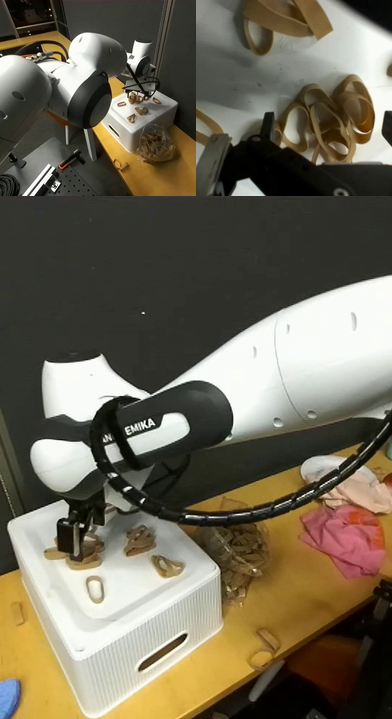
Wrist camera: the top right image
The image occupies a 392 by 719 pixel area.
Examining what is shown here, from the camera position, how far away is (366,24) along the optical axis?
156mm

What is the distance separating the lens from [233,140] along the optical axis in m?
0.202

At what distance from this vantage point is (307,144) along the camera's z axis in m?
0.203

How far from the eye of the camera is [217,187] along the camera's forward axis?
8.5 cm

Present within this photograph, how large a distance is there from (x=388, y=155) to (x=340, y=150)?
0.054 metres

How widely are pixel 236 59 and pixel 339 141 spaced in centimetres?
12.0

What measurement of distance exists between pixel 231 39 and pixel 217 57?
1.9cm

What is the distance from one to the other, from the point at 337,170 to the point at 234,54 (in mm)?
122

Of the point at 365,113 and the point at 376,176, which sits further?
the point at 365,113

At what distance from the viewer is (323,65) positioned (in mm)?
170

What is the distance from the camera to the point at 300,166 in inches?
3.34

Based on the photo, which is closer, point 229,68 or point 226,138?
point 226,138

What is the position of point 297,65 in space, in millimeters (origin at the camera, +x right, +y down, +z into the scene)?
(3, -28, 169)

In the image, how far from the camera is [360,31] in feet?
0.520

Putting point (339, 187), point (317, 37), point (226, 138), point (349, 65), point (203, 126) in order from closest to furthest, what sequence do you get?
point (339, 187) < point (226, 138) < point (317, 37) < point (349, 65) < point (203, 126)

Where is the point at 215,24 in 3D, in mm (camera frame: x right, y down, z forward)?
(-60, -56, 153)

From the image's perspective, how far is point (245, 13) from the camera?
0.130 metres

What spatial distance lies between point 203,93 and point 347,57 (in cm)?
12.9

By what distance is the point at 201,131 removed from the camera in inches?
7.63

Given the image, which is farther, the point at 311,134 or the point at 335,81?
the point at 311,134

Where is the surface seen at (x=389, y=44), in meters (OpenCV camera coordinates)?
(0.078, -0.043, 0.164)

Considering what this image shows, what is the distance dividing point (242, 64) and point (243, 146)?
3.12 inches

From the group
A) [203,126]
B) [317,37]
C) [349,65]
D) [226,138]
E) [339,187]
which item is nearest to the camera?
[339,187]
